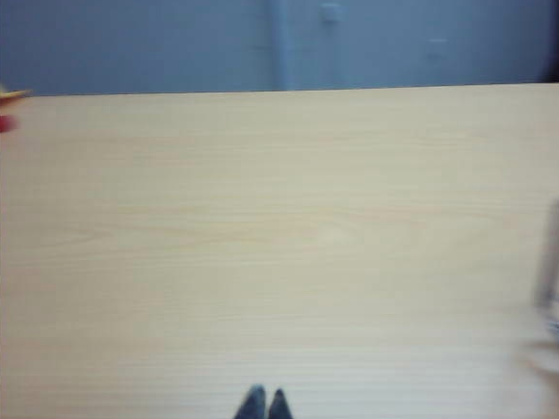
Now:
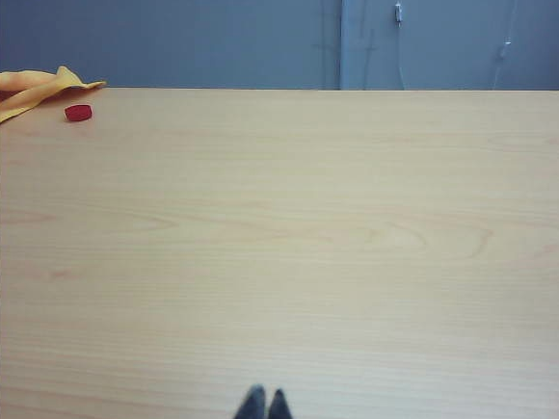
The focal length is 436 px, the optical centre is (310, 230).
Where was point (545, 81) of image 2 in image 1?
[474, 76]
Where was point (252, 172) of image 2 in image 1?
[192, 178]
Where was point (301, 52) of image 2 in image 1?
[238, 53]
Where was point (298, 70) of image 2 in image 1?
[237, 72]
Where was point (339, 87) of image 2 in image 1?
[277, 88]
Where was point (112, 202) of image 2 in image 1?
[41, 217]
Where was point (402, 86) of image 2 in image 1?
[341, 85]
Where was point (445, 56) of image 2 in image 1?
[381, 55]
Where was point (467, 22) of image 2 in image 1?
[399, 21]
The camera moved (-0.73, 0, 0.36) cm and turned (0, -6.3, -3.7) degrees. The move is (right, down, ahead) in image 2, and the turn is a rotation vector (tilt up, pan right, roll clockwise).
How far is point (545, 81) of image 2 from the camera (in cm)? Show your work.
Match in image 1: (474, 76)
Lens distortion: small
Corrected for the turn = (474, 76) rotated by (0, 6.3, 3.7) degrees = (542, 81)
Shift in x = 542 − 545 = -3 px, too small to triangulate
Depth ≈ 175.0 cm
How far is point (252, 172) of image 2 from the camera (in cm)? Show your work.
Match in image 1: (192, 178)
Lens distortion: small
Corrected for the turn = (192, 178) rotated by (0, 6.3, 3.7) degrees = (246, 173)
Shift in x = 246 − 252 = -6 px, too small to triangulate
Depth ≈ 45.9 cm
